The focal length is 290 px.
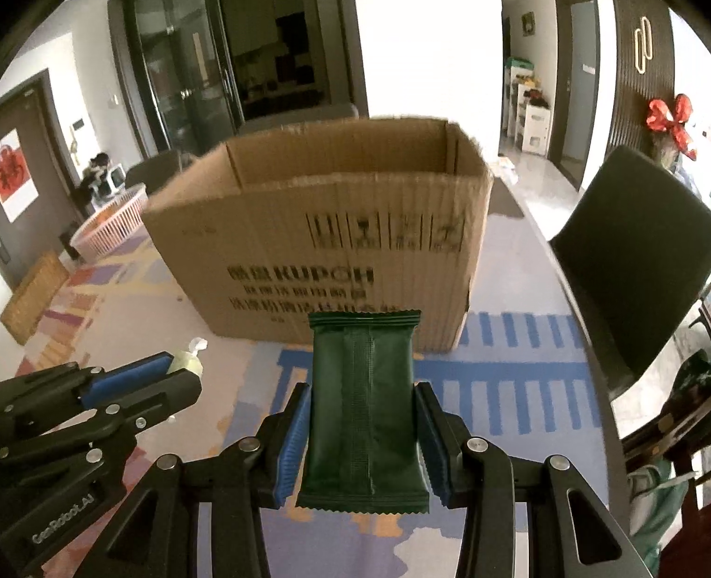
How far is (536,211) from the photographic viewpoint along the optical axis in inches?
67.48

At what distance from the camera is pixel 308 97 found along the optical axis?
2712mm

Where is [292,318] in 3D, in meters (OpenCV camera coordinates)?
(-0.049, 0.022, 0.217)

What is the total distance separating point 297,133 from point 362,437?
10.21 inches

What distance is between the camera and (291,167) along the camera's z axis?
10.66 inches

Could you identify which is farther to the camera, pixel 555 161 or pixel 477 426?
pixel 555 161

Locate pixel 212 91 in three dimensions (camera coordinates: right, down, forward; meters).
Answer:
(-0.813, -1.149, 1.218)

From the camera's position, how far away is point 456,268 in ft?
0.51

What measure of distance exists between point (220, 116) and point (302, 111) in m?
1.09

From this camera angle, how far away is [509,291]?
10.37 inches

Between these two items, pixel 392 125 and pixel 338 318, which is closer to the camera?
pixel 338 318

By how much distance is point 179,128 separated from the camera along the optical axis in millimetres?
1409

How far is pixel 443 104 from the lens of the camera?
104.2 cm

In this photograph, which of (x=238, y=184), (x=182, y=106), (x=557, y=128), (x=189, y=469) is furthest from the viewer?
(x=557, y=128)

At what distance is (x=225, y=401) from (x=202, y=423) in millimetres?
30

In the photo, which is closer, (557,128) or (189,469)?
(189,469)

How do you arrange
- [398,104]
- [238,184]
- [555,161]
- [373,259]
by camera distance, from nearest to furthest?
[373,259], [238,184], [398,104], [555,161]

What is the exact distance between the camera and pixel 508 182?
449 millimetres

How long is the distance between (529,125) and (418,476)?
358.9cm

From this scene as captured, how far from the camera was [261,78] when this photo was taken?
2.78 m

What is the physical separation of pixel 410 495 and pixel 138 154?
2.28 m

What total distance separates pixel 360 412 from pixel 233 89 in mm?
1727

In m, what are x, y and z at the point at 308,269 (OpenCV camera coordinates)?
(-0.029, -0.012, 0.175)
